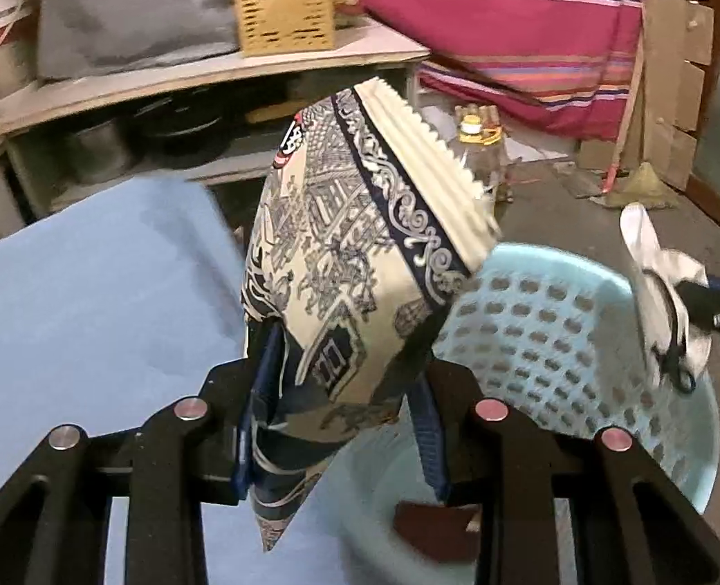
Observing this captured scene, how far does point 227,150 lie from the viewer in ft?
2.491

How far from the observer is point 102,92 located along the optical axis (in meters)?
0.530

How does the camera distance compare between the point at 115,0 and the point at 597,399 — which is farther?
the point at 115,0

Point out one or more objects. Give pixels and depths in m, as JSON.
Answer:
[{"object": "glossy snack packet", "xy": [360, 270], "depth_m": 0.081}, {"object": "blue-covered table", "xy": [63, 304], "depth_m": 0.291}, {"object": "pale blue perforated plastic basket", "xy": [561, 339], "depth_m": 0.325}]

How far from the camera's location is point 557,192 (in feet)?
4.235

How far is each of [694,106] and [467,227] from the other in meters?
1.629

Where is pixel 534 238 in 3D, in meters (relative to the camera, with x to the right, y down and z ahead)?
(0.490, -0.139, 1.119)

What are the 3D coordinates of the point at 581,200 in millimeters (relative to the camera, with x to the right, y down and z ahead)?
(737, -280, 1256)

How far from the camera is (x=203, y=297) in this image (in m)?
0.298

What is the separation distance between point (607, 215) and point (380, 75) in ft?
3.035

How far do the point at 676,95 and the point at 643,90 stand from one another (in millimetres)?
177

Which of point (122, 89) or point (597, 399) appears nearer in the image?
point (597, 399)

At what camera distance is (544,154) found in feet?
4.532

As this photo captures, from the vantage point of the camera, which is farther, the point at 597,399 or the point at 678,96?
the point at 678,96

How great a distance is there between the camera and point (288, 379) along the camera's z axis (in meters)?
0.096

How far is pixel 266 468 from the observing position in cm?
9.8

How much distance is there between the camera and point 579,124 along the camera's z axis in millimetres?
1225

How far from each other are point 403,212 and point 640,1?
156.9cm
